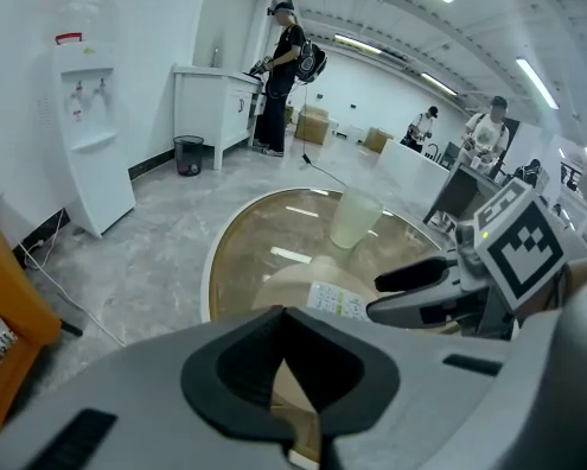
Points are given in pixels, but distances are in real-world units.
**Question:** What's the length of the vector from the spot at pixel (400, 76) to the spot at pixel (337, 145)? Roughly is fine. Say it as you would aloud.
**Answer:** three hundred forty-nine centimetres

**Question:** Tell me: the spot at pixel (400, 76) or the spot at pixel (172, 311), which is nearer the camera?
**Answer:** the spot at pixel (172, 311)

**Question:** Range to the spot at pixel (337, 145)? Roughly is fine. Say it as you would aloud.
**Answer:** three hundred eighty-six centimetres

